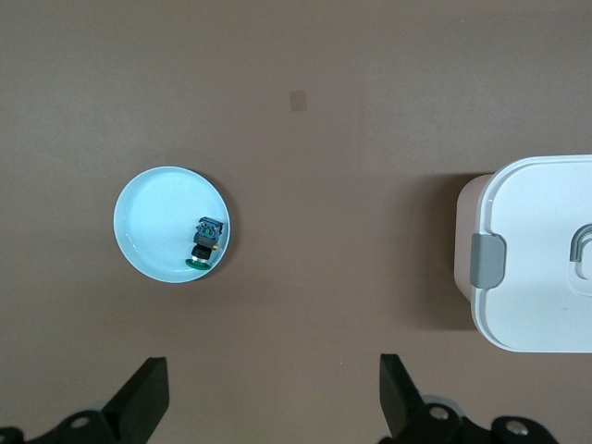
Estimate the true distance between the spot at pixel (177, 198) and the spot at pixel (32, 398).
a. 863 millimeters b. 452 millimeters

b

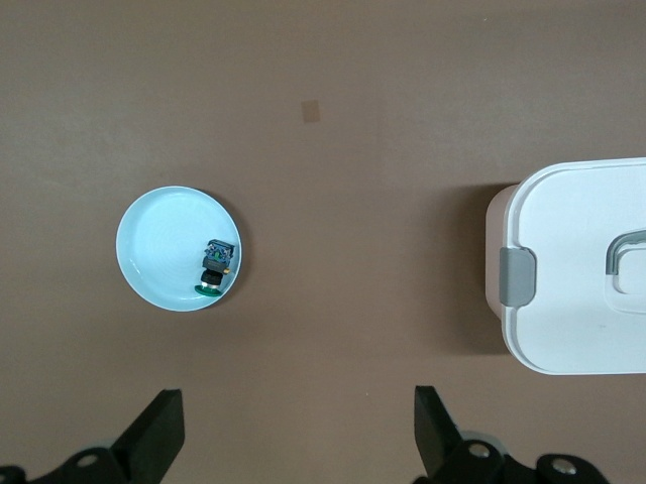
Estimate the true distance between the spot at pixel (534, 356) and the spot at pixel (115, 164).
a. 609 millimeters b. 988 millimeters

a

